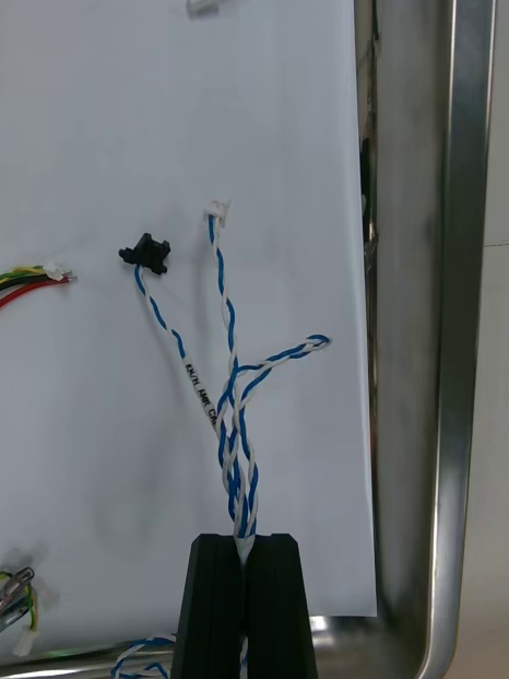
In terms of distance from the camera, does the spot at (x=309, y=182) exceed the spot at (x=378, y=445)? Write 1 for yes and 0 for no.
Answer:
0
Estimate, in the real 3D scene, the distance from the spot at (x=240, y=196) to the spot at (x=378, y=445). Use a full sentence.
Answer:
The distance of the spot at (x=240, y=196) from the spot at (x=378, y=445) is about 9.9cm.
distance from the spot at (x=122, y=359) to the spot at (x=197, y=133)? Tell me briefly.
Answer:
Straight-line distance, the spot at (x=122, y=359) to the spot at (x=197, y=133): 7.4cm.
